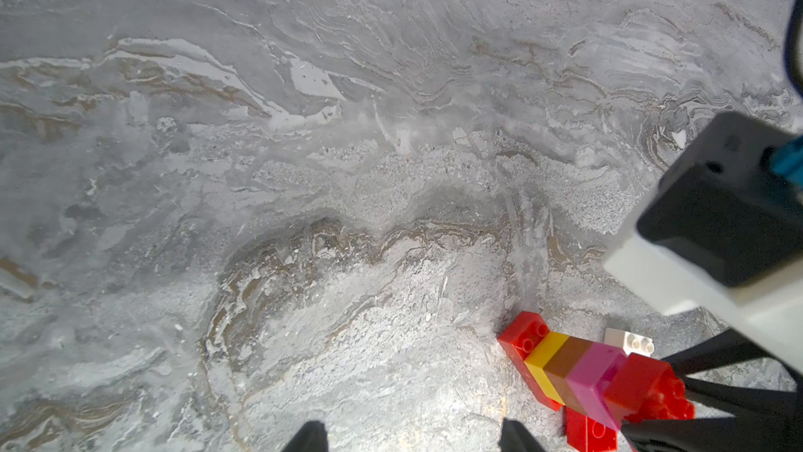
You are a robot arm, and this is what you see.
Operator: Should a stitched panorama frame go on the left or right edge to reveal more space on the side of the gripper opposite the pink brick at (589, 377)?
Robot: left
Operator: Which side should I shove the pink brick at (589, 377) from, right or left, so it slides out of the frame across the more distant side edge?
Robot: right
